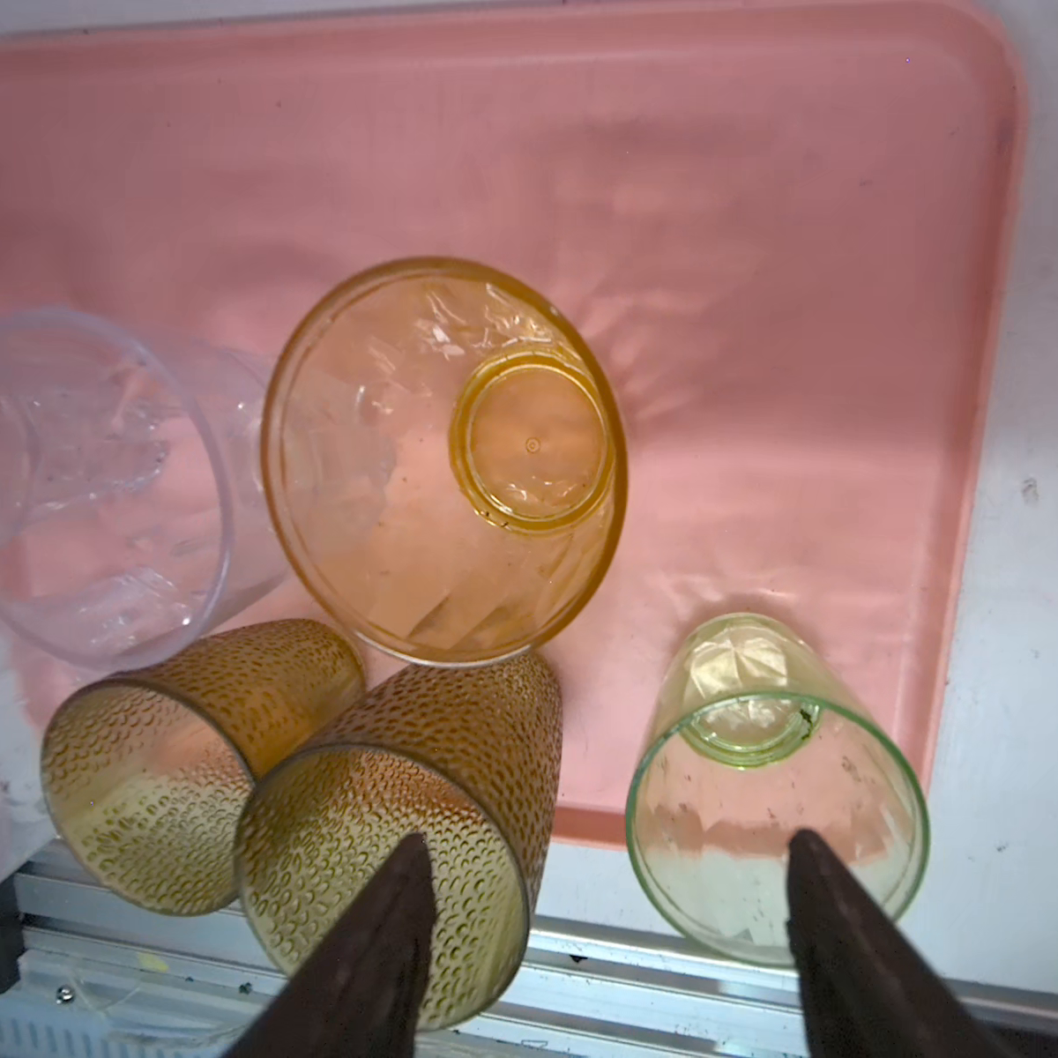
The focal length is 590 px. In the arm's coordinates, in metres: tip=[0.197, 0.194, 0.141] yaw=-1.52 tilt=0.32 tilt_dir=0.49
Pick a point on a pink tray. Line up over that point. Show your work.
Pink tray: pixel (741, 174)
Going straight down, the gripper lands at: (658, 607)
Offset right in the image ≈ 0.025 m
Offset up in the image ≈ 0.139 m
Image right, in the arm's axes = (cos(yaw), sin(yaw)) = (cos(-1.52), sin(-1.52)) = (0.051, -0.999)
Image up, in the arm's axes = (-sin(yaw), cos(yaw)) = (0.999, 0.051)
Move = offset right * image right + offset up * image up = 0.025 * (0.051, -0.999) + 0.139 * (0.999, 0.051) = (0.140, -0.018) m
Goal = tip + move = (0.197, 0.194) + (0.140, -0.018) = (0.337, 0.176) m
Distance to move = sqrt(0.140^2 + (-0.018)^2) = 0.141 m
Lined up to begin with (within 0.02 m)? 0.141 >= 0.02, so no
